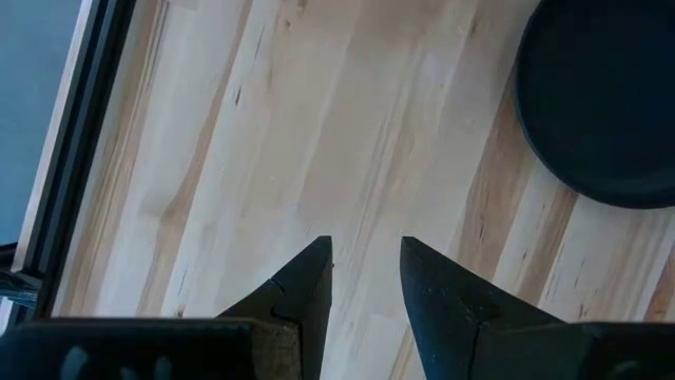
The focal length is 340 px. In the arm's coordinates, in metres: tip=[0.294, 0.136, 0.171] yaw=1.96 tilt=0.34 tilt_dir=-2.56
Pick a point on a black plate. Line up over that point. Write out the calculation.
Black plate: pixel (596, 54)
Going straight down, the gripper lands at: (366, 211)
Error right in the image ~ 0.186 m
Error up in the image ~ 0.128 m
Image right, in the arm's axes = (cos(yaw), sin(yaw)) = (cos(1.96), sin(1.96)) = (-0.379, 0.925)
Image up, in the arm's axes = (-sin(yaw), cos(yaw)) = (-0.925, -0.379)
Move = error right * image right + error up * image up = 0.186 * (-0.379, 0.925) + 0.128 * (-0.925, -0.379) = (-0.189, 0.124) m
Target = tip + move = (0.294, 0.136) + (-0.189, 0.124) = (0.105, 0.260) m
Length of the move = sqrt((-0.189)**2 + 0.124**2) = 0.226 m
Lined up before moving (within 0.02 m)? 0.226 >= 0.02, so no
